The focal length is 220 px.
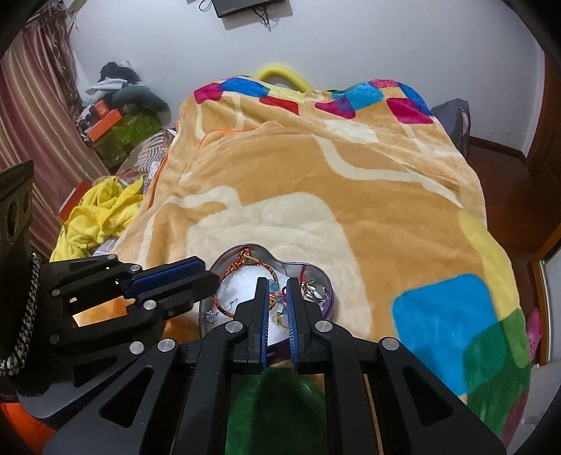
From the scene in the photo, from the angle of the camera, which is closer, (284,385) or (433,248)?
(284,385)

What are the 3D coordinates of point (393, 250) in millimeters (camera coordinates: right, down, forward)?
(105, 17, 168)

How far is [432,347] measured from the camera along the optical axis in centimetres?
11.0

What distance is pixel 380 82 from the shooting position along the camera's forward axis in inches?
18.51

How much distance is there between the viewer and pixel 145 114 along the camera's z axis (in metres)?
1.31

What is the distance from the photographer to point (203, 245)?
0.23 metres

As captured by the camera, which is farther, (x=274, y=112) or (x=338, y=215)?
(x=274, y=112)

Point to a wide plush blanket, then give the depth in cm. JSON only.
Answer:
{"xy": [351, 182], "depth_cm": 22.3}

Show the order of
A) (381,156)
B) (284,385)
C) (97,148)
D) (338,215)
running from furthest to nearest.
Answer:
(97,148), (381,156), (338,215), (284,385)

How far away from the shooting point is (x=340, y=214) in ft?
0.69

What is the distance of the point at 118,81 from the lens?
1001 millimetres

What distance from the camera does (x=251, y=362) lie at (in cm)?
6.4

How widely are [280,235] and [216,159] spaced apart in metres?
0.16

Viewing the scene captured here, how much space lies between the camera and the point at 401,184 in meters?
0.21

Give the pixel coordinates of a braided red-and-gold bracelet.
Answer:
(242, 263)

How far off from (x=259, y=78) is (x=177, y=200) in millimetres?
1224

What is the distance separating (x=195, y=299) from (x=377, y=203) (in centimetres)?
18.8

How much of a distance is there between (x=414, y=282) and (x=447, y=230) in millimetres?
71

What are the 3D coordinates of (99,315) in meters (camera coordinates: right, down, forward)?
(-0.182, 0.087, 0.160)
